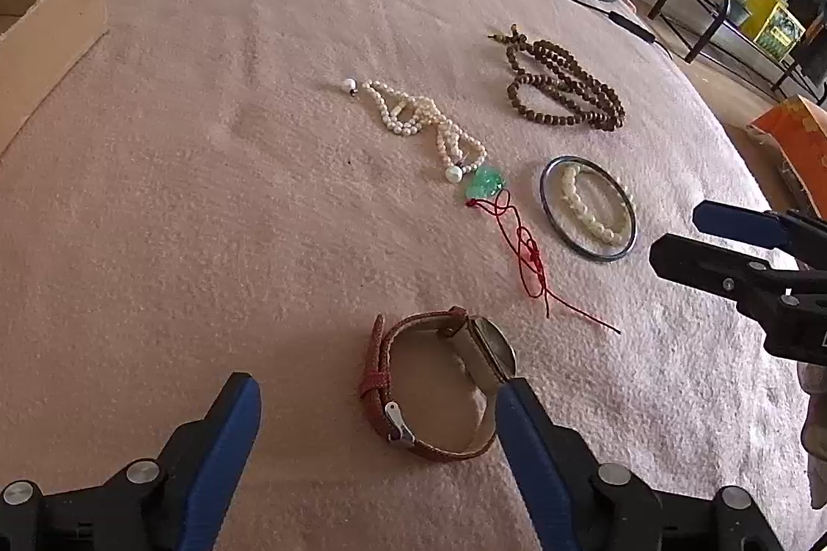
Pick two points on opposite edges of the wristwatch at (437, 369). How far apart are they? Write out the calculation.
True span ≈ 5.7 cm
Edge pixels: (412, 452), (457, 307)
Span in pixels = √((457 − 412)² + (452 − 307)²) = 152 px
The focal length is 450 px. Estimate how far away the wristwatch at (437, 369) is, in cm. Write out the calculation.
Distance = focal length × true span / span in pixels = 450 × 5.7 / 152 = 16.9 cm
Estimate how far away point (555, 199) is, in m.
0.244
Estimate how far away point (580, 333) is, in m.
0.204
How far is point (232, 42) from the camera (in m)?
0.247
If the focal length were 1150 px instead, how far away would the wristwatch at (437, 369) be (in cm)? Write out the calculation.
Distance = focal length × true span / span in pixels = 1150 × 5.7 / 152 = 43.1 cm
